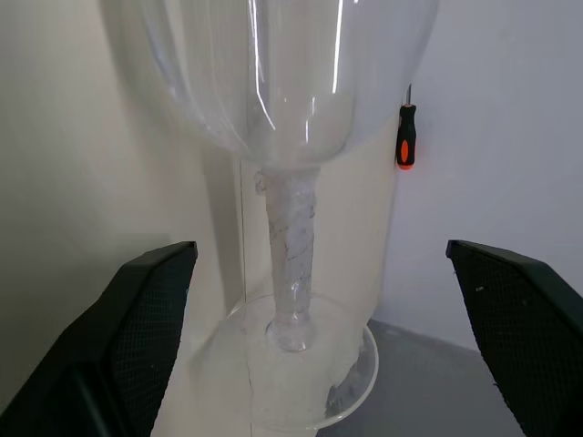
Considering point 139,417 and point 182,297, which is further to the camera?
point 182,297

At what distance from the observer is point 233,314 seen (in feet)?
0.56

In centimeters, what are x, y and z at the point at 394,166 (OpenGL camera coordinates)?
(17.6, 8.9, -59.9)

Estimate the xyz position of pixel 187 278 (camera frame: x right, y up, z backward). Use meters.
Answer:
(-0.027, -0.015, -0.095)

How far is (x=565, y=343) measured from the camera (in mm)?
63

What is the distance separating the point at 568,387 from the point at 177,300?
7.9 centimetres

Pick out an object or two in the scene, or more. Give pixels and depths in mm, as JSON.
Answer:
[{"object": "stem", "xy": [291, 254], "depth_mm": 122}]

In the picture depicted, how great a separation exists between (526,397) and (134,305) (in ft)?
0.26

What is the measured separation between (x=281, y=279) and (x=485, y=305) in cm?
6.3

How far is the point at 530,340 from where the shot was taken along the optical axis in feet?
0.23

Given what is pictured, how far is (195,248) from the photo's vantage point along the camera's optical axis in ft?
0.33

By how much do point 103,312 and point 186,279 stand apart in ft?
0.10

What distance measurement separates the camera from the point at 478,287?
0.09 m

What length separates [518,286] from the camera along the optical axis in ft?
0.24

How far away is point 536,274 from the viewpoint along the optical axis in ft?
0.24

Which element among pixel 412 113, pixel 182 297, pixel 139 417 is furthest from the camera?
pixel 412 113

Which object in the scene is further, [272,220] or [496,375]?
[272,220]

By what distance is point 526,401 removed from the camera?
7.1cm
